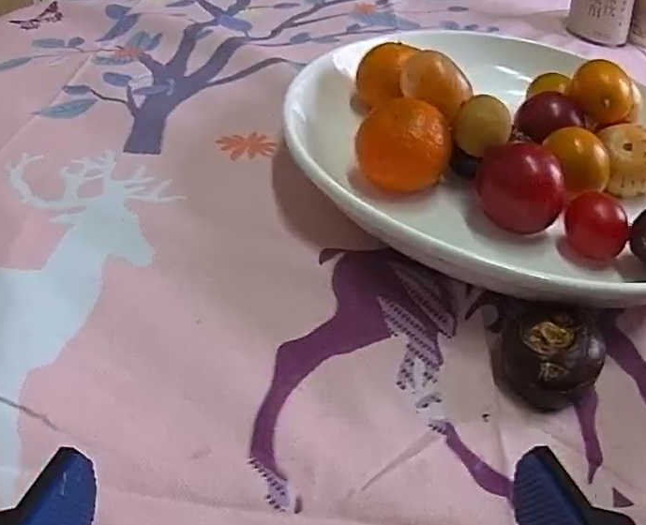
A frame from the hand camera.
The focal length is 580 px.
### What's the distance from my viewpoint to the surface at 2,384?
about 0.187 m

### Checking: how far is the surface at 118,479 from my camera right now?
about 0.165 m

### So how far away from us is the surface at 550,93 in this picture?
about 0.288 m

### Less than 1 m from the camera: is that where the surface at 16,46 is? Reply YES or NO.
YES

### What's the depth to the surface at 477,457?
about 0.177 m

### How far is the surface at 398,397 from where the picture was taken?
about 0.195 m

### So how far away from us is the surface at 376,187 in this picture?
about 0.273 m

